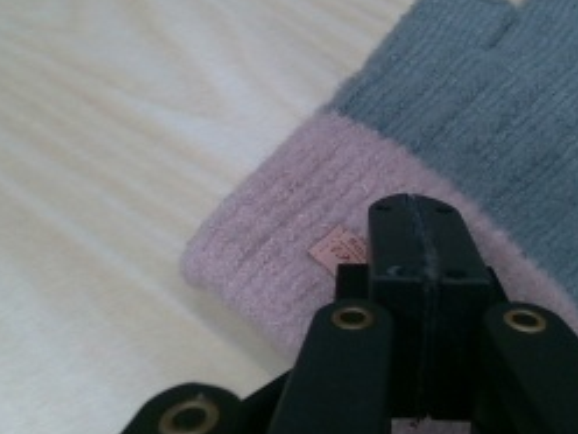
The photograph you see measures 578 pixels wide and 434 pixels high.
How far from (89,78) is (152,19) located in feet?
0.087

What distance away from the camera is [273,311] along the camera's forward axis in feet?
0.336

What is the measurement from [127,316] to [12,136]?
0.208 ft

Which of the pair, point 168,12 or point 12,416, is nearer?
point 12,416

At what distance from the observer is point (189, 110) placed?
0.147 meters

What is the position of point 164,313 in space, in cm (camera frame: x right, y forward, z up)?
(-2.9, 12.6, -2.3)

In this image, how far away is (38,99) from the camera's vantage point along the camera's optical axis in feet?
0.504

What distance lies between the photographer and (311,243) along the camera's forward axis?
0.105 m

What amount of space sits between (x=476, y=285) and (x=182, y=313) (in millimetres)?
76

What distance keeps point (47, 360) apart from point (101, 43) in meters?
0.092

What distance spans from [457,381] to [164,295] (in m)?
0.077

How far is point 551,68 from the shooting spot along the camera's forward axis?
0.433 ft

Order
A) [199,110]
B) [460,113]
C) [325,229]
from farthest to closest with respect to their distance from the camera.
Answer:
[199,110]
[460,113]
[325,229]

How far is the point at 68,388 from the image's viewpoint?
0.402 ft

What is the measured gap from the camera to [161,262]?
0.431 ft

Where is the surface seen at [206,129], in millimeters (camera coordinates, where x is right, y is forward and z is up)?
(-22, 144, 24)

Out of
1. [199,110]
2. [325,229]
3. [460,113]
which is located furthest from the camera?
[199,110]

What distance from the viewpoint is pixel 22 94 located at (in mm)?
155

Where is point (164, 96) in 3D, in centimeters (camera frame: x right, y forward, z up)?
(-3.5, 15.0, 3.5)

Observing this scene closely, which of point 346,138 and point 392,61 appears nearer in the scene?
point 346,138

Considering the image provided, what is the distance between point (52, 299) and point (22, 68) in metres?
0.073

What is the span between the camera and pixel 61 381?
4.86 inches

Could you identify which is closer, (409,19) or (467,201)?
(467,201)
